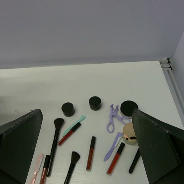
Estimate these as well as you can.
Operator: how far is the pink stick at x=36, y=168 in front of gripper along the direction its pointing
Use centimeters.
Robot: 4.0 centimeters
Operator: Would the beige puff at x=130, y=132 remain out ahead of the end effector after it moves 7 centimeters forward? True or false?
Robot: true
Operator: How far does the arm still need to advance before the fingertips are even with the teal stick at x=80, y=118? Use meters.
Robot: 0.203 meters
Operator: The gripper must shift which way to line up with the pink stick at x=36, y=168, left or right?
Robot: left
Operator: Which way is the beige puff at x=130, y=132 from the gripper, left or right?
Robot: right
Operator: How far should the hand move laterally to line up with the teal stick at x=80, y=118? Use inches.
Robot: left 0.8 inches
